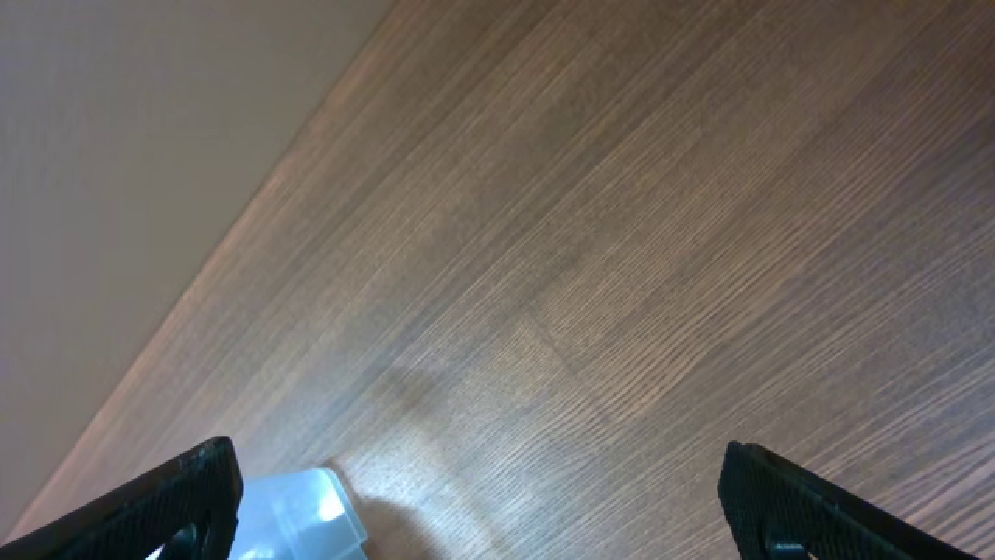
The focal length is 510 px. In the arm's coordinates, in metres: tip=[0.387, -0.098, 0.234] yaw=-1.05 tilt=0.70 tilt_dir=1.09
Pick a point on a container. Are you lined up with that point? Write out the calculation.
Container: pixel (294, 506)
Going straight down, the gripper lands at: (655, 385)
Offset right in the picture ≈ -0.290 m
Offset up in the picture ≈ -0.109 m
Picture right, in the arm's axes = (cos(yaw), sin(yaw)) = (cos(-1.05), sin(-1.05)) = (0.498, -0.867)
Picture up, in the arm's axes = (-sin(yaw), cos(yaw)) = (0.867, 0.498)
Move = offset right × picture right + offset up × picture up = -0.290 × (0.498, -0.867) + (-0.109) × (0.867, 0.498) = (-0.239, 0.197) m
Goal = tip + move = (0.387, -0.098) + (-0.239, 0.197) = (0.148, 0.099) m
Distance to move = √((-0.239)² + 0.197²) = 0.310 m
Lined up (within 0.02 m)? 0.310 ≥ 0.02, so no
